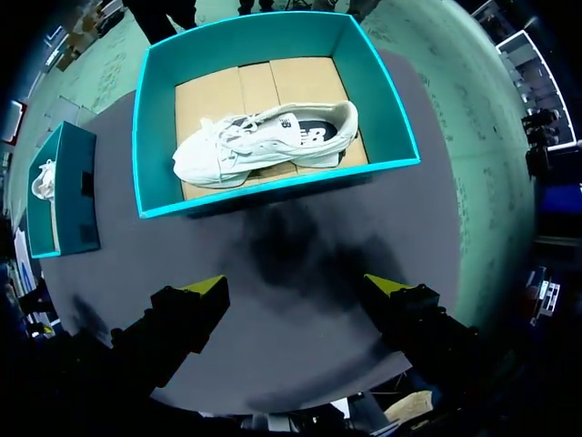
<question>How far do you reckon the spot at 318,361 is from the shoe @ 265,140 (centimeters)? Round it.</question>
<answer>46</answer>
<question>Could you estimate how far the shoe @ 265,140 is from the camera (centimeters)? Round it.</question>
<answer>22</answer>
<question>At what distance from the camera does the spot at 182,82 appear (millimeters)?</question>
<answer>292</answer>
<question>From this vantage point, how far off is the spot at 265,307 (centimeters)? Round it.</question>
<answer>33</answer>
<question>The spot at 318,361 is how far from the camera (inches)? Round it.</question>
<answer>14</answer>
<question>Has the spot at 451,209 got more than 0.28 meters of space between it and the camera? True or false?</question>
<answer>true</answer>
